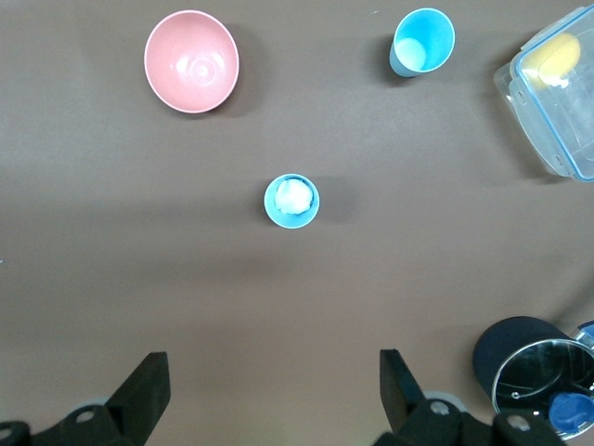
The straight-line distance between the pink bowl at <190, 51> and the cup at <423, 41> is 338 mm.
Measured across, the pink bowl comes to 133 mm.
